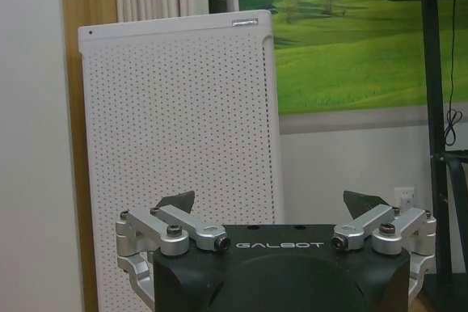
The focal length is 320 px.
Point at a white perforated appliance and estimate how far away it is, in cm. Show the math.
Location: (181, 99)
Opposite edges: (89, 170), (279, 156)
Size in the image = sqrt((279 - 89)**2 + (170 - 156)**2) = 191 px
Real size ~ 53.8 cm
Distance = focal length * real size / size in the image = 320 * 53.8 / 191 = 90.1 cm
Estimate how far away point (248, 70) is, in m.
0.853
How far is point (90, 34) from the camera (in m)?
0.886
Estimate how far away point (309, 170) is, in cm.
136.6
